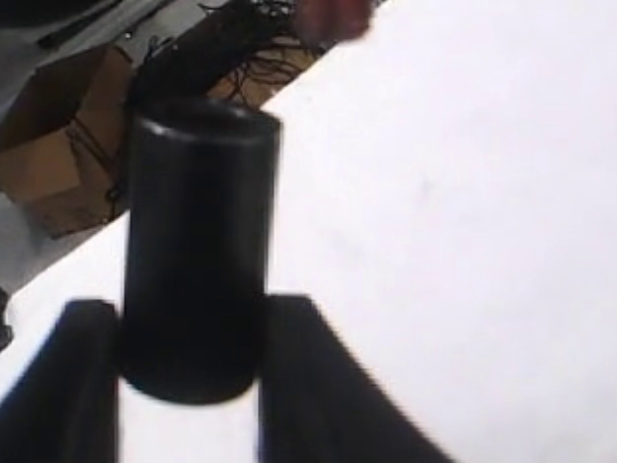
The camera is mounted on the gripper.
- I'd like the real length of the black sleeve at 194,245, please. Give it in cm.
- around 3.3 cm
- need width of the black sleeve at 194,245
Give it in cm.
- around 1.6 cm
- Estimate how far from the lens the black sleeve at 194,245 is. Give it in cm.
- around 10.2 cm
